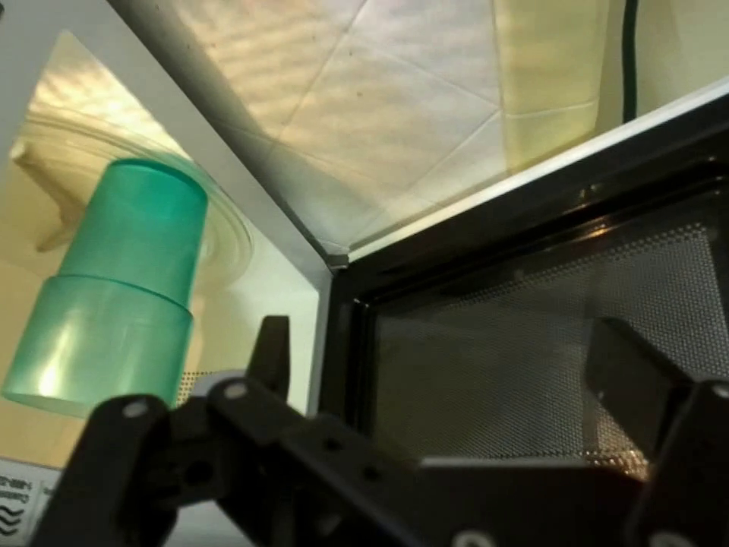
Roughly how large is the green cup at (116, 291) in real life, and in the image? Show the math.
Real size ≈ 14.5 cm
Endpoints: (82, 416), (153, 161)
Size in the image = √((153 − 82)² + (416 − 161)²) = 265 px
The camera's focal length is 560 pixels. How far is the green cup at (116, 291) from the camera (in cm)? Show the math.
Distance = focal length × real size ÷ size in the image = 560 × 14.5 ÷ 265 = 30.6 cm
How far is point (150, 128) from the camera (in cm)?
30.4
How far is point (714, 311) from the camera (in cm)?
27.9
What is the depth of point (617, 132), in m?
0.334
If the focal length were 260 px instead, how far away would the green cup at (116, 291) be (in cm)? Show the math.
Distance = focal length × real size ÷ size in the image = 260 × 14.5 ÷ 265 = 14.2 cm
